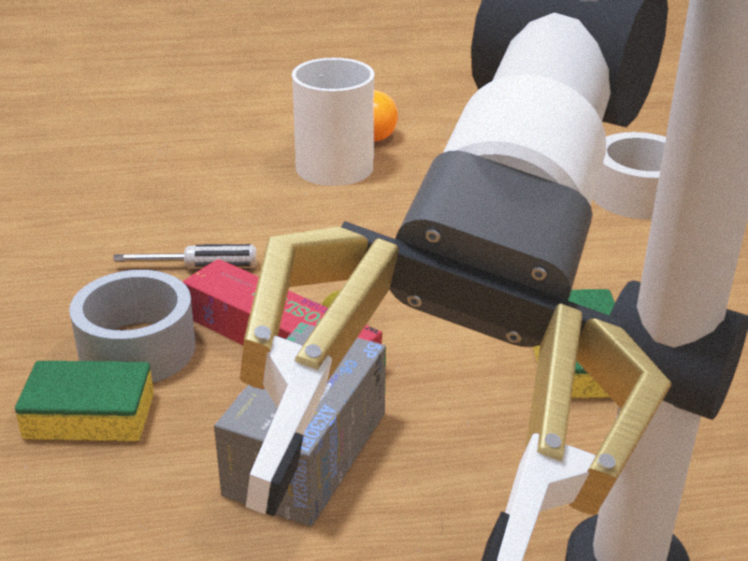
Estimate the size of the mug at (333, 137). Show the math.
Physical span ≈ 13.8 cm
Edges: (333, 58), (333, 185)
Span in the image = 185 - 58 = 127 px
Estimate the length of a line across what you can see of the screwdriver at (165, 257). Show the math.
Physical span ≈ 13.3 cm
Edges: (113, 257), (256, 257)
Span in the image = 256 - 113 = 143 px
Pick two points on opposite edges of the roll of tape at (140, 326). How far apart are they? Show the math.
Physical span ≈ 9.2 cm
Edges: (74, 334), (192, 321)
Span in the image = √((192 - 74)² + (334 - 321)²) = 119 px
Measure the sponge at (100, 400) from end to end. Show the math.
Physical span ≈ 9.6 cm
Edges: (18, 399), (151, 401)
Span in the image = √((151 - 18)² + (401 - 399)²) = 133 px
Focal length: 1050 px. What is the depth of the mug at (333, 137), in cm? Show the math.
Depth = focal length · physical span / span in the image = 1050 · 13.8 / 127 = 114.1 cm
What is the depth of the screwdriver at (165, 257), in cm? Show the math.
Depth = focal length · physical span / span in the image = 1050 · 13.3 / 143 = 97.7 cm
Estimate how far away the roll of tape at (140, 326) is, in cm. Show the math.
Depth = focal length · physical span / span in the image = 1050 · 9.2 / 119 = 81.2 cm
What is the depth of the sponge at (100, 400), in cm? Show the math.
Depth = focal length · physical span / span in the image = 1050 · 9.6 / 133 = 75.8 cm
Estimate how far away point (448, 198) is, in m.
0.33
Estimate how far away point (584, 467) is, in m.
0.28
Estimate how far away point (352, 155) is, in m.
1.10
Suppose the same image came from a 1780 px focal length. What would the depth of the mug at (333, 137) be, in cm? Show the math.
Depth = focal length · physical span / span in the image = 1780 · 13.8 / 127 = 193.4 cm
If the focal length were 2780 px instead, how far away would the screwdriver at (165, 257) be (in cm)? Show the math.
Depth = focal length · physical span / span in the image = 2780 · 13.3 / 143 = 258.6 cm
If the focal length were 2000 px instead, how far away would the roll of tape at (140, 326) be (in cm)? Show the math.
Depth = focal length · physical span / span in the image = 2000 · 9.2 / 119 = 154.6 cm
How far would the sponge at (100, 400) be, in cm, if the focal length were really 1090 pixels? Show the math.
Depth = focal length · physical span / span in the image = 1090 · 9.6 / 133 = 78.7 cm
